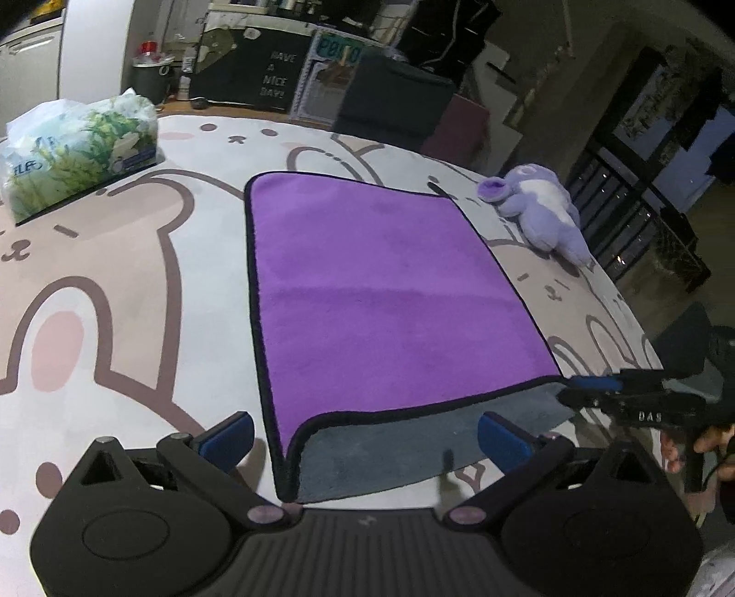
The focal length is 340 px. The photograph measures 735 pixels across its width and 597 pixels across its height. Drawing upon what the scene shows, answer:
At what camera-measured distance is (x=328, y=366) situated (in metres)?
0.22

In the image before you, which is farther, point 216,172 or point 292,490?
point 216,172

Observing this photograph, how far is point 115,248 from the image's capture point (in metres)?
0.22

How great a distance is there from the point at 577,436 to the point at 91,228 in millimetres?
492

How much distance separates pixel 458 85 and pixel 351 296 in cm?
210.1

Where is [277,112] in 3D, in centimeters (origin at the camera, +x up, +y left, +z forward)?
(131.4, 52.4, 166.4)

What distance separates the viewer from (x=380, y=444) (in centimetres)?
19.4

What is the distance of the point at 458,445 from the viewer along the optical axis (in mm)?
215

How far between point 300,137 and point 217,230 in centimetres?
25.6

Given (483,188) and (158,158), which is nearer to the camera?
(158,158)

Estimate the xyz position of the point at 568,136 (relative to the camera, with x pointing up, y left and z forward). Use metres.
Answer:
(1.705, -1.731, 2.201)

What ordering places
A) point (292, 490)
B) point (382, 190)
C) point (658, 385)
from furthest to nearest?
point (382, 190) → point (658, 385) → point (292, 490)

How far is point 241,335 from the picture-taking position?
0.22m

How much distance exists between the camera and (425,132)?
112.1 centimetres

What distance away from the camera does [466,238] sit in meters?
0.41

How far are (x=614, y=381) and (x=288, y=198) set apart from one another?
1.219 feet

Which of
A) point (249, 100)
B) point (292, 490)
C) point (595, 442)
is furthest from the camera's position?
point (249, 100)

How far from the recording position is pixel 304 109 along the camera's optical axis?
1.64 metres

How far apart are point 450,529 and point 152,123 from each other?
39.3 centimetres

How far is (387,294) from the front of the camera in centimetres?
28.6

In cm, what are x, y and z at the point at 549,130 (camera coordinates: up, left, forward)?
(182.1, -162.4, 232.5)

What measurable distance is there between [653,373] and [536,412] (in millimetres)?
156

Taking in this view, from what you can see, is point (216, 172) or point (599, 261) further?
point (599, 261)
